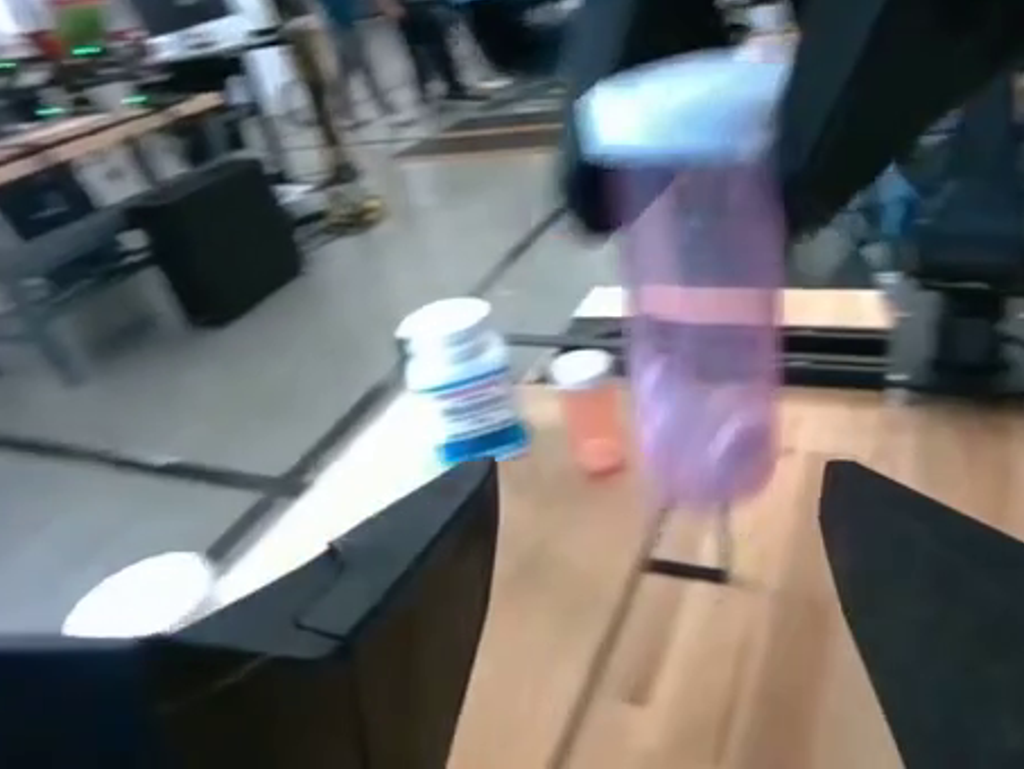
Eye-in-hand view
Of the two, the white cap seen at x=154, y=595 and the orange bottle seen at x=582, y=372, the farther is the orange bottle.
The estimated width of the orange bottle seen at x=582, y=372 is 28 mm.
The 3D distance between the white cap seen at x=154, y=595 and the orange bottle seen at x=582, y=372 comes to 192 mm.
